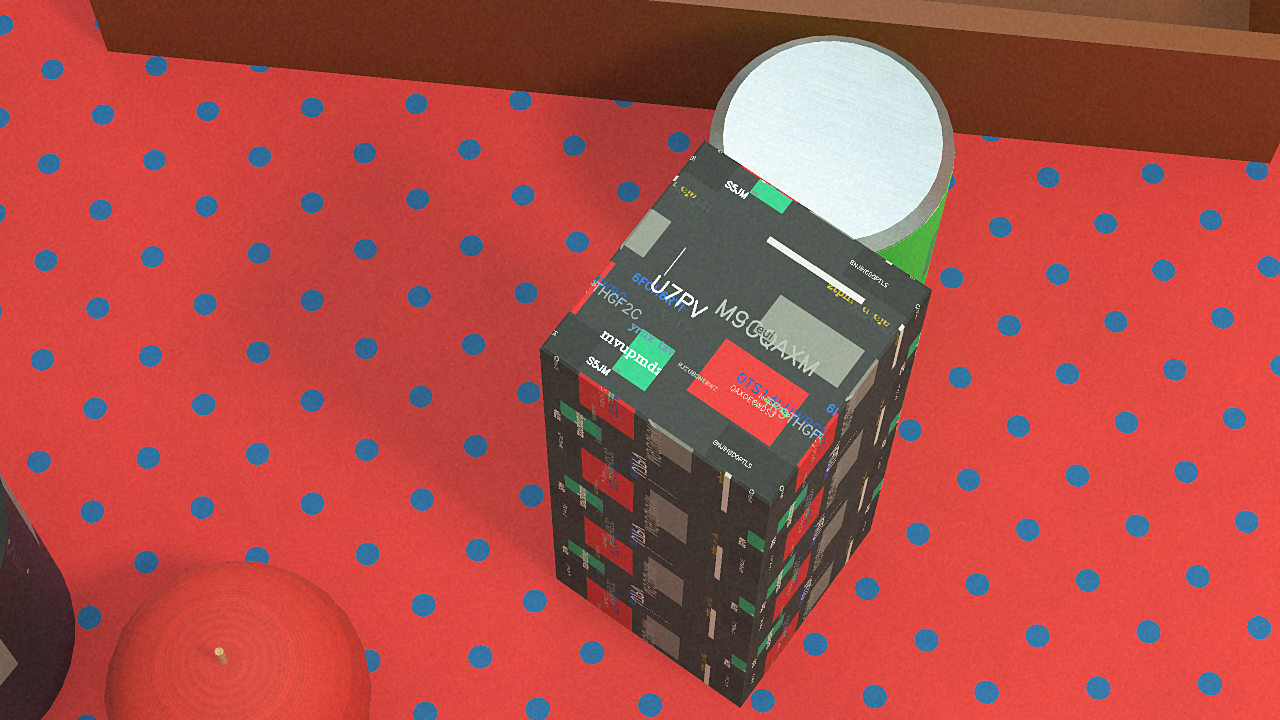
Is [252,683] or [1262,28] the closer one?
[252,683]

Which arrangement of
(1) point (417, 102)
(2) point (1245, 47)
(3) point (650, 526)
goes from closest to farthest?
(3) point (650, 526), (2) point (1245, 47), (1) point (417, 102)

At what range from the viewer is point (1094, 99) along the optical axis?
0.975 m

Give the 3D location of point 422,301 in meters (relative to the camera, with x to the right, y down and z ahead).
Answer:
(-0.073, -0.020, 0.986)

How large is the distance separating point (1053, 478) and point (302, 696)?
26.0 centimetres

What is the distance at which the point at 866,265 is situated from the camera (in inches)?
30.24

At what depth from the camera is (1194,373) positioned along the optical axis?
979mm

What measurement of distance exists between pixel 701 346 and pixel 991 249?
25.8cm

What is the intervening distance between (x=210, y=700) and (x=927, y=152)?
0.267 metres

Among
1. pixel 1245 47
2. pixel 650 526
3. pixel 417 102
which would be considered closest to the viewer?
pixel 650 526

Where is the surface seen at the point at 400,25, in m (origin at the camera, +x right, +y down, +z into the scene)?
(-0.079, -0.111, 0.978)

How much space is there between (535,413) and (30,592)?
18.5 centimetres

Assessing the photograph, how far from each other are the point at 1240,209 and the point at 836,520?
217 mm

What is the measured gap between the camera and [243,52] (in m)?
1.009

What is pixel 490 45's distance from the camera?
985mm

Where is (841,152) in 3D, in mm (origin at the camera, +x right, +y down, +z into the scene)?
(60, -62, 886)

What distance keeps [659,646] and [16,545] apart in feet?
0.686

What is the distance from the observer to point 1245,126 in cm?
98.2

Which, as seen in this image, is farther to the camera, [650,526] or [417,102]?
[417,102]

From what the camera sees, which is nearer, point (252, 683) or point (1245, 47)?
point (252, 683)

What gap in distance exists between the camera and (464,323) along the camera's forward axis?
984mm

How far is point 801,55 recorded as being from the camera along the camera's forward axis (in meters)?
0.897

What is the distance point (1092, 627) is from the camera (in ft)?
3.108
